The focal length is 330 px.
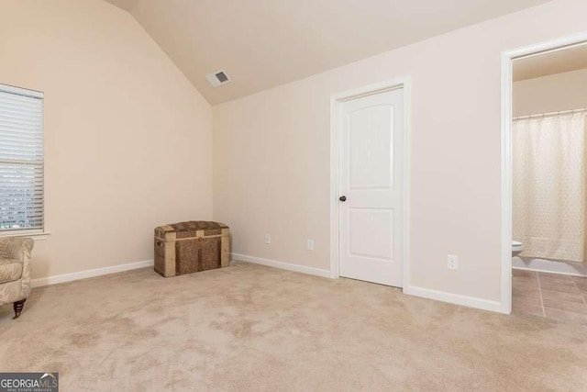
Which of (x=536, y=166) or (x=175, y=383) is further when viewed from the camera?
(x=536, y=166)

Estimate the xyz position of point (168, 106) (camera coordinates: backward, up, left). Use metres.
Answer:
(-4.20, 1.15, 1.62)

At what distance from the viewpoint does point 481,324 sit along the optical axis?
217 cm

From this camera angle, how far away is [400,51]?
9.55 ft

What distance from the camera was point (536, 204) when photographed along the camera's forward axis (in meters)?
3.75

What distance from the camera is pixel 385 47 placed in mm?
2945

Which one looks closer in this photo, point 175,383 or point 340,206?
point 175,383

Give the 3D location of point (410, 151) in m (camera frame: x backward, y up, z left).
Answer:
(-2.85, 0.39, -1.02)

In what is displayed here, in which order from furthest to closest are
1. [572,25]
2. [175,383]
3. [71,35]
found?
[71,35]
[572,25]
[175,383]

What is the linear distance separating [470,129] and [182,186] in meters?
3.43

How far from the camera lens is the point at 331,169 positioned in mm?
3408

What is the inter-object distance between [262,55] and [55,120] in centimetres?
222

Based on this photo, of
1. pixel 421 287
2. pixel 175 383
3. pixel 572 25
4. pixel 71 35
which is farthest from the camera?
pixel 71 35

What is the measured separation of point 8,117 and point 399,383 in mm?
3870

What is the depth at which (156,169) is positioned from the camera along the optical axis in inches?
161

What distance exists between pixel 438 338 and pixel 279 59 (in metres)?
2.98

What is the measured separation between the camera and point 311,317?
2322mm

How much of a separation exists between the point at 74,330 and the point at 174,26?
322cm

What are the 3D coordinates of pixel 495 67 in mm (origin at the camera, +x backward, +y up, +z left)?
(-2438, 962, -1516)

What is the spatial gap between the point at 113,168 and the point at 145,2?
185 centimetres

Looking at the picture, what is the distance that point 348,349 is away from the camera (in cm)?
183

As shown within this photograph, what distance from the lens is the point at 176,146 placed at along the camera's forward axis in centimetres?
429

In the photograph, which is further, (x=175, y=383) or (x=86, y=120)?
(x=86, y=120)
